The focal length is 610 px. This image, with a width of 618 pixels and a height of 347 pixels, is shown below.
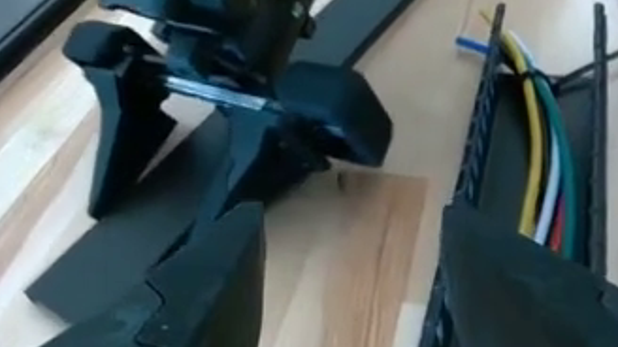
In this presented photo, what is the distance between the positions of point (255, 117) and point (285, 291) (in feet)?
0.267

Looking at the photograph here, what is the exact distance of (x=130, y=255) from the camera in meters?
0.305

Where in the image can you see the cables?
[543, 155]

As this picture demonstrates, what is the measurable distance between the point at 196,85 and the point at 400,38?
143 mm

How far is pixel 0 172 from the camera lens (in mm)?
377

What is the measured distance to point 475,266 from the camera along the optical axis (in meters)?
0.090

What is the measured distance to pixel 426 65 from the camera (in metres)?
0.367

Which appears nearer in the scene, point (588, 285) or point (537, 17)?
point (588, 285)

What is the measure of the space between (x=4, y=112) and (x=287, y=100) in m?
0.254

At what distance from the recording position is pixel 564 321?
6.8 centimetres

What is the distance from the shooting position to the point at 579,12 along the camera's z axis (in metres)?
0.375

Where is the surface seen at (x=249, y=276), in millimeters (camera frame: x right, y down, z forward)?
(-8, 14, 86)

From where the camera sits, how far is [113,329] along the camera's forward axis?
6.3cm

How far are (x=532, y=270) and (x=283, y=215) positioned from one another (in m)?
0.230

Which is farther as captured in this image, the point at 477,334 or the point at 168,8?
the point at 168,8

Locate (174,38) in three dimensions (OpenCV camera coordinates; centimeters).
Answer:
(-6.8, -6.8, 30.1)

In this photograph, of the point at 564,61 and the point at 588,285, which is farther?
the point at 564,61

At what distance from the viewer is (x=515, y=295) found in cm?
7.8
